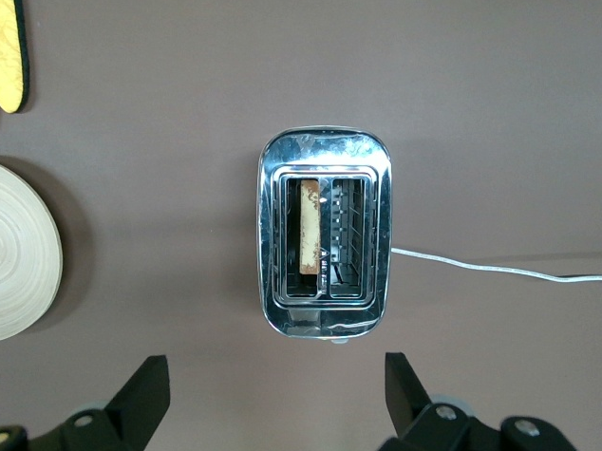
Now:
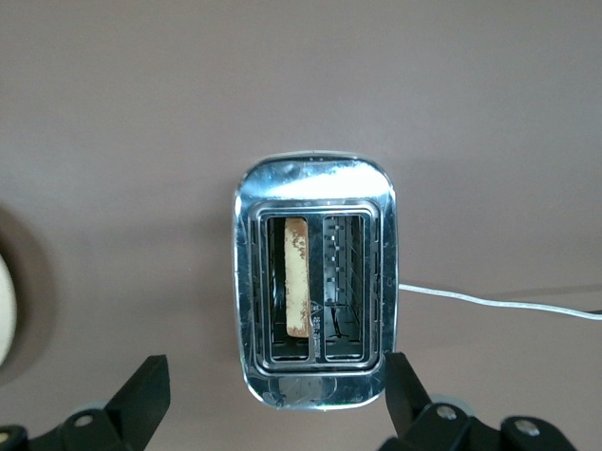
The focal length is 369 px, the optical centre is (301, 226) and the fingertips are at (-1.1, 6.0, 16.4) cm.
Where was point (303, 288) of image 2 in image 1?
[315, 232]
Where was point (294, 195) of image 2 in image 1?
[309, 160]
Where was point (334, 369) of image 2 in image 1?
[337, 305]
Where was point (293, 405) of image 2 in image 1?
[303, 335]
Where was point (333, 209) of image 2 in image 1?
[340, 173]
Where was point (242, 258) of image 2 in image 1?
[265, 211]
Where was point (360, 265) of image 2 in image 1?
[360, 222]
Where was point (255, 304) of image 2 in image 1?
[275, 250]
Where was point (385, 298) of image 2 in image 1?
[380, 247]
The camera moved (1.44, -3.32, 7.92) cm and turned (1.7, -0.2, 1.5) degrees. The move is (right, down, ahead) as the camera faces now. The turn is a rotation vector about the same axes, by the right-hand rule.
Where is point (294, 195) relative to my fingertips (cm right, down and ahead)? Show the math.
In image 1: (309, 160)
Lens distortion: small
Without the rotation = (309, 160) rotated by (-1.7, 0.2, -1.5) degrees = (309, 171)
Parallax in y = 171 − 195 = -24 px
Pixels from centre = 171 − 226 = -55 px
Depth = (focal length × move down − pixels from centre × move ahead) / parallax = (369 × (-3.32) − (-55) × 7.92) / (-24) = (-1225.08 − (-435.6)) / (-24) = -789.48 / (-24) = 32.9 cm
Right of the camera = (x − centre x) × depth / focal length = (294 − 301) × 32.9 / 369 = -0.6 cm
Down from the camera = (y − centre y) × depth / focal length = (195 − 226) × 32.9 / 369 = -2.8 cm
Offset = (right, down, depth) − fingertips = (-0.6, -2.8, 32.9) − (-1.1, 6.0, 16.4) = (0.5, -8.8, 16.5) cm
Is that point where the fingertips would close? no
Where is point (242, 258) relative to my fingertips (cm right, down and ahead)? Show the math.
In image 1: (265, 211)
Lens distortion: small
Without the rotation = (265, 211) rotated by (-1.7, 0.2, -1.5) degrees = (266, 223)
Parallax in y = 223 − 258 = -35 px
Pixels from centre = 223 − 226 = -3 px
Depth = (focal length × move down − pixels from centre × move ahead) / parallax = (369 × (-3.32) − (-3) × 7.92) / (-35) = (-1225.08 − (-23.76)) / (-35) = -1201.32 / (-35) = 34.3 cm
Right of the camera = (x − centre x) × depth / focal length = (242 − 301) × 34.3 / 369 = -5.5 cm
Down from the camera = (y − centre y) × depth / focal length = (258 − 226) × 34.3 / 369 = 3.0 cm
Offset = (right, down, depth) − fingertips = (-5.5, 3.0, 34.3) − (-1.1, 6.0, 16.4) = (-4.4, -3.0, 17.9) cm
Is that point where the fingertips would close? no
